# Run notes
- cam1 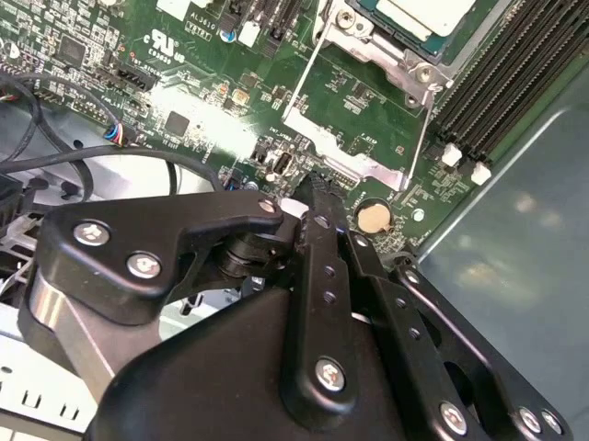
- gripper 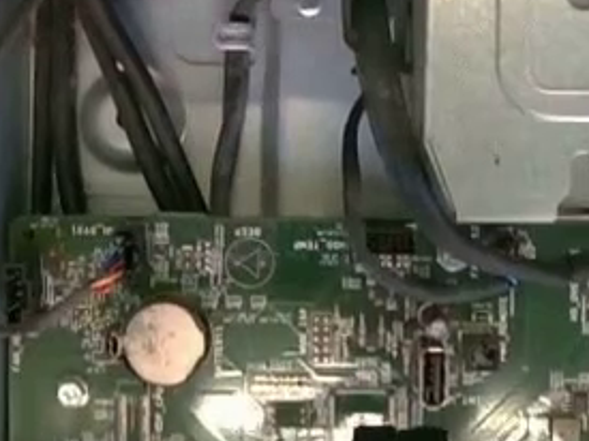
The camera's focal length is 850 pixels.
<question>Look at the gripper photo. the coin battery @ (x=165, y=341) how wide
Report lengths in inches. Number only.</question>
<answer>0.8</answer>
